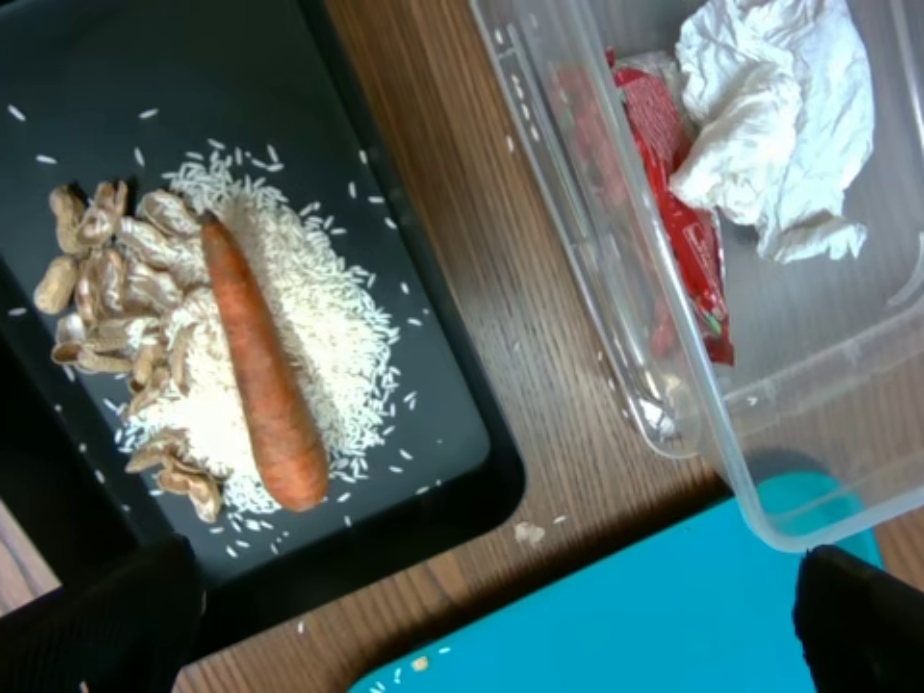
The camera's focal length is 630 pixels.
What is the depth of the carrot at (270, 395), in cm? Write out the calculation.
Real span ~ 12.6 cm
Opposite edges: (210, 217), (308, 509)
Apparent span = sqrt((308 - 210)**2 + (509 - 217)**2) = 308 px
Depth = focal length * real span / apparent span = 630 * 12.6 / 308 = 25.8 cm
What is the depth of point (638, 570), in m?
0.327
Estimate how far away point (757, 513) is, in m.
0.207
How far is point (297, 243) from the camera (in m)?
0.260
